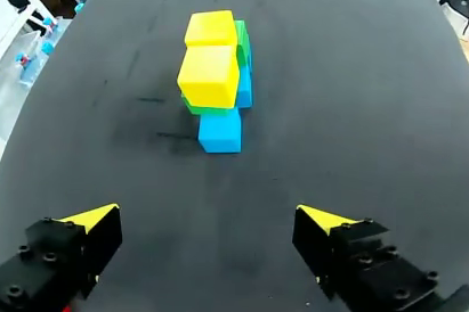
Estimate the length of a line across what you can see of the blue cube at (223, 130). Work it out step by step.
Actual size ≈ 3.2 cm
Opposite edges: (199, 130), (240, 130)
Size in pixels = 240 - 199 = 41 px
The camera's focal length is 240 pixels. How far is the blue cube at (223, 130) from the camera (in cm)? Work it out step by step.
Distance = focal length · actual size / size in pixels = 240 · 3.2 / 41 = 18.7 cm
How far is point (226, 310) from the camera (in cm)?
14.7
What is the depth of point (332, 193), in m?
0.17
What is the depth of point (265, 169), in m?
0.19
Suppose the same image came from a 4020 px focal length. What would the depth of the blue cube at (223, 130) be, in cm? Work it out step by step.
Distance = focal length · actual size / size in pixels = 4020 · 3.2 / 41 = 313.8 cm
